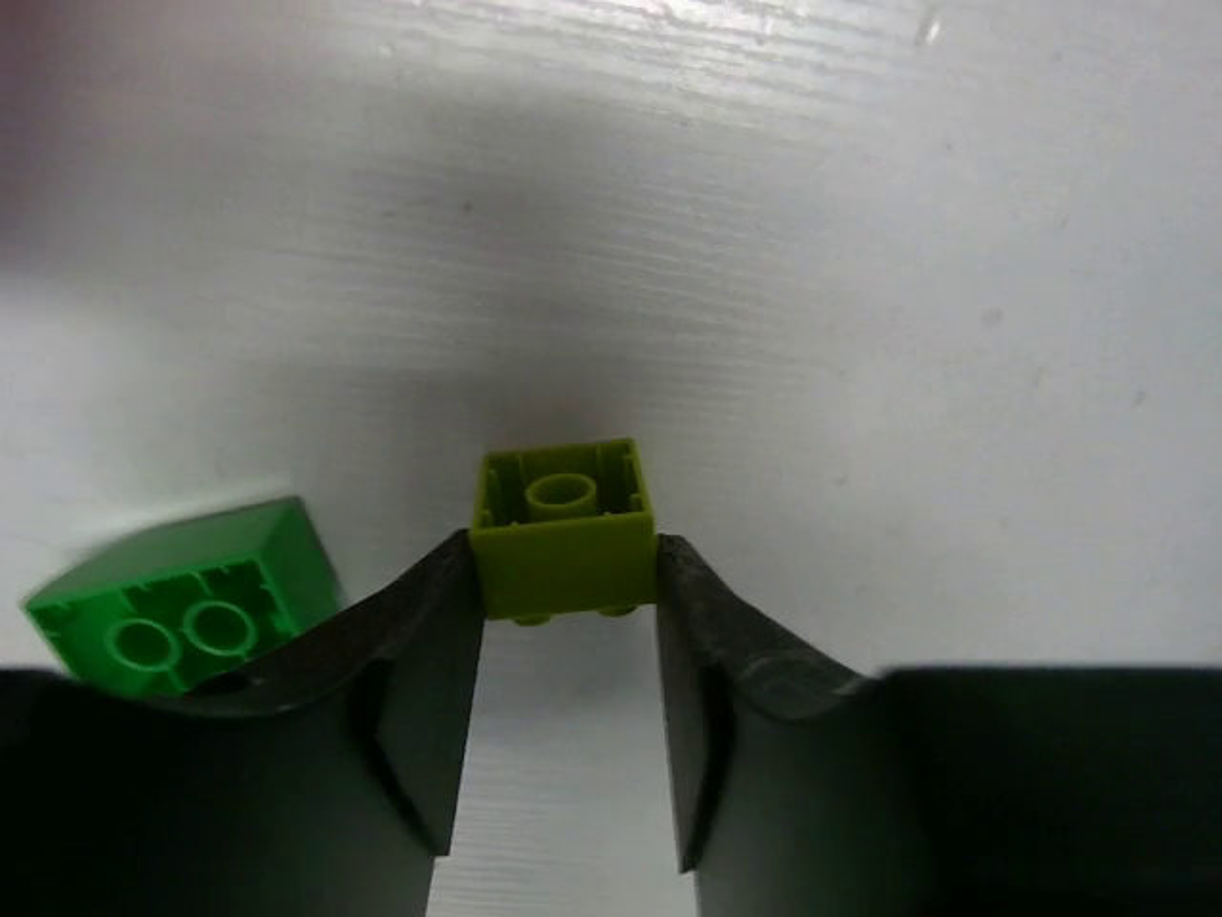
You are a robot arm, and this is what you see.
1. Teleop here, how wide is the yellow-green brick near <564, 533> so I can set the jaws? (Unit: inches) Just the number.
1.2
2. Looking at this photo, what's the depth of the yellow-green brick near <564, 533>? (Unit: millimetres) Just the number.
130
